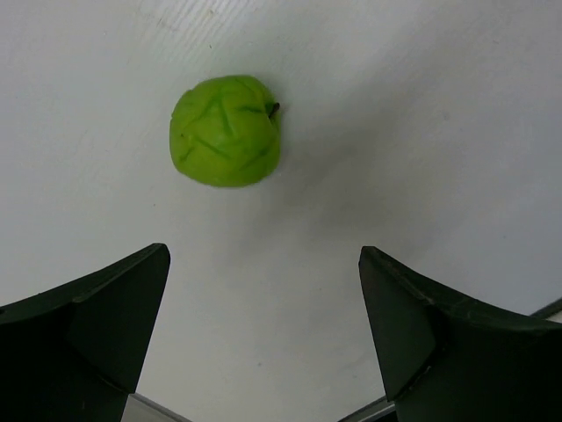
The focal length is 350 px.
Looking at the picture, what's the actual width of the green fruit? 6.4cm
